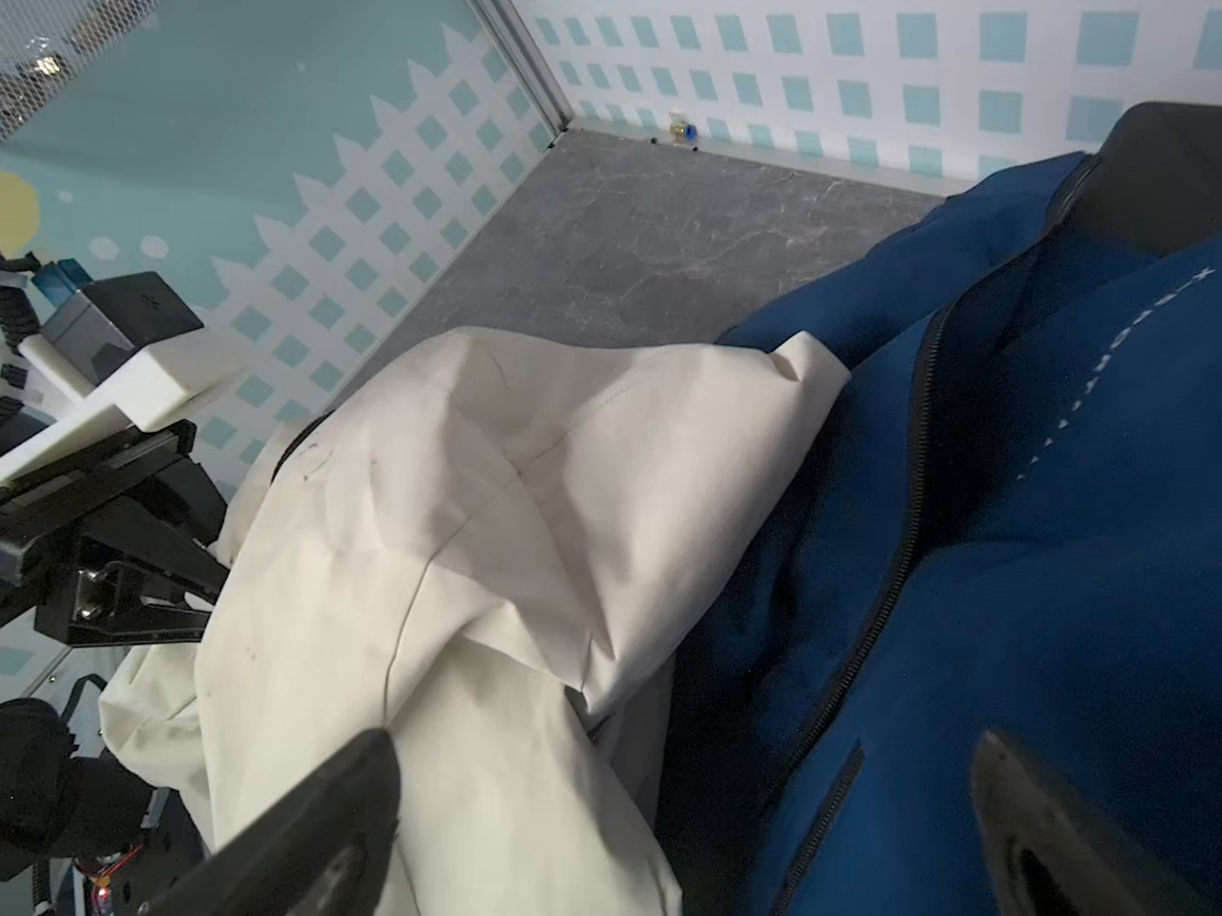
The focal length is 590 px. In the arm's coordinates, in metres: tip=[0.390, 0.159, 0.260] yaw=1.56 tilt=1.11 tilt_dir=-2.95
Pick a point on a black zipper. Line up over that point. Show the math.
Black zipper: at (853, 761)
Going straight down, the gripper lands at: (813, 821)
Offset right in the picture ≈ 0.014 m
Offset up in the picture ≈ 0.013 m
Picture right, in the arm's axes = (cos(yaw), sin(yaw)) = (cos(1.56), sin(1.56)) = (0.011, 1.000)
Picture up, in the arm's axes = (-sin(yaw), cos(yaw)) = (-1.000, 0.011)
Move = offset right * picture right + offset up * picture up = 0.014 * (0.011, 1.000) + 0.013 * (-1.000, 0.011) = (-0.013, 0.014) m
Target = tip + move = (0.390, 0.159) + (-0.013, 0.014) = (0.377, 0.173) m
Distance to move = sqrt((-0.013)^2 + 0.014^2) = 0.019 m
Lined up to begin with (within 0.02 m)? 0.019 < 0.02, so yes
